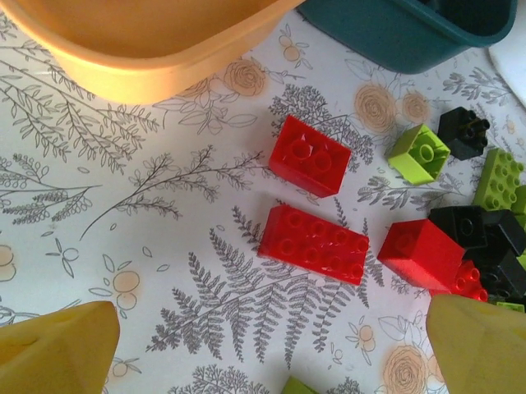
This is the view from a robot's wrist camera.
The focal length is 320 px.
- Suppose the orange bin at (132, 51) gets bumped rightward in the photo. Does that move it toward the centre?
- yes
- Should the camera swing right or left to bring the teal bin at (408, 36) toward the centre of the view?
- right
